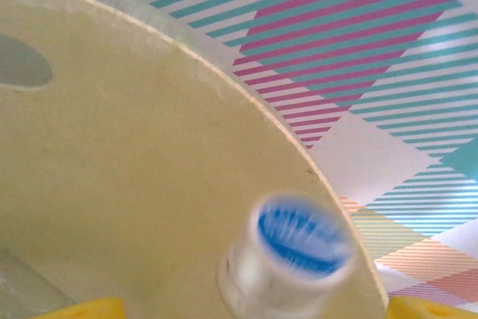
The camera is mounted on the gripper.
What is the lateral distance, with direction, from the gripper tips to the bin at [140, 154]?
left: 5.9 cm
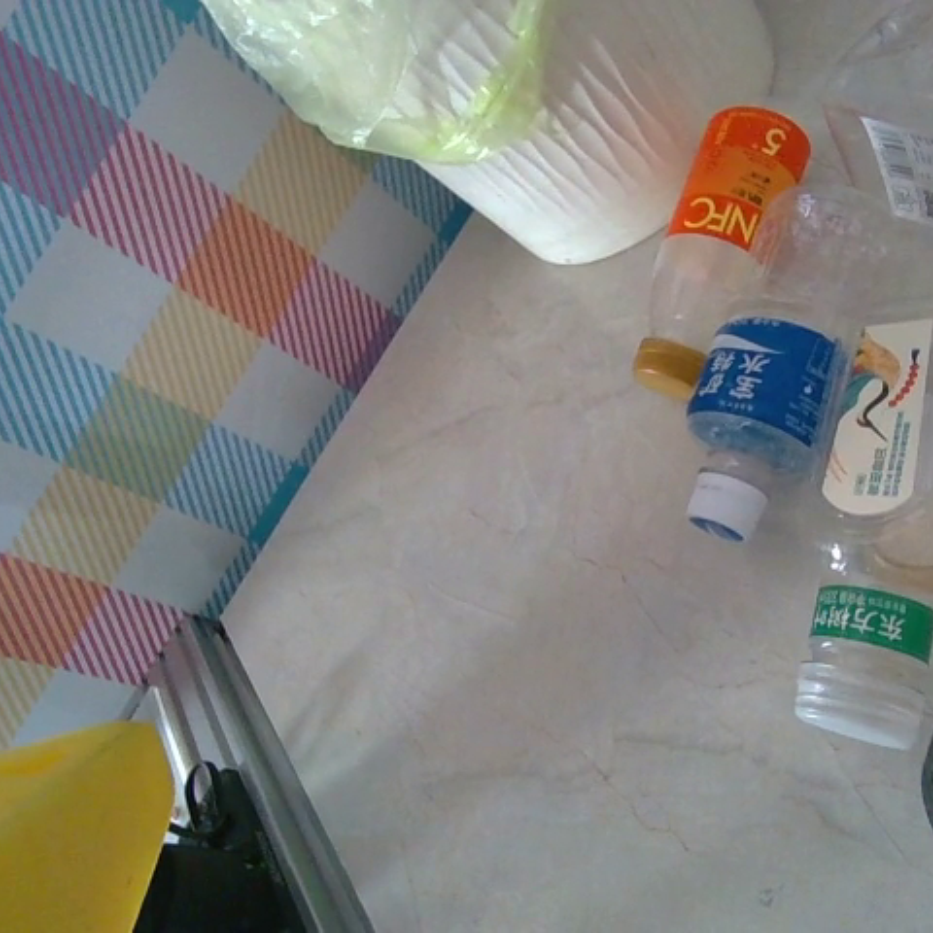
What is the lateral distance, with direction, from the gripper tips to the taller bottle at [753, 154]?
right: 10.8 cm
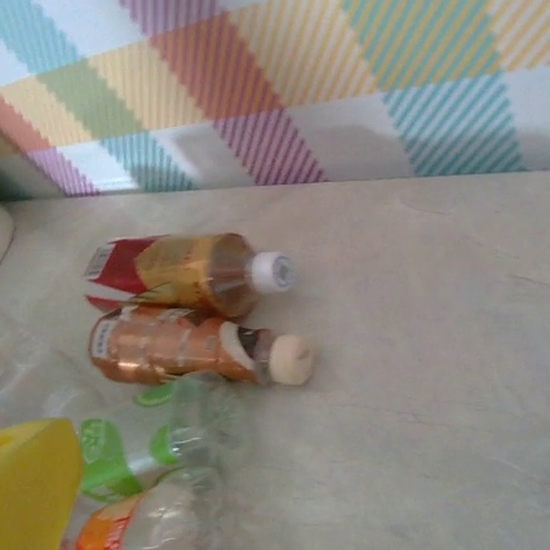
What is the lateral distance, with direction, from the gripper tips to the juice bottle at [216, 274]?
left: 8.1 cm
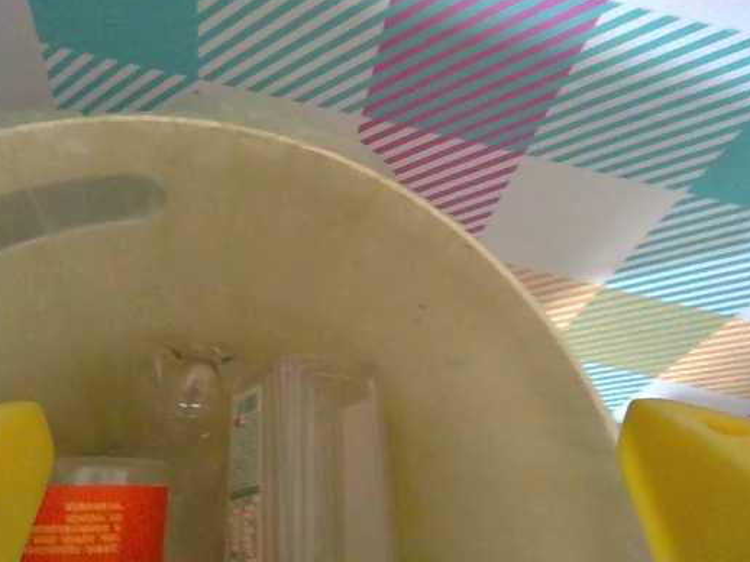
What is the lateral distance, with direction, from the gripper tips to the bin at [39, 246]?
left: 11.6 cm
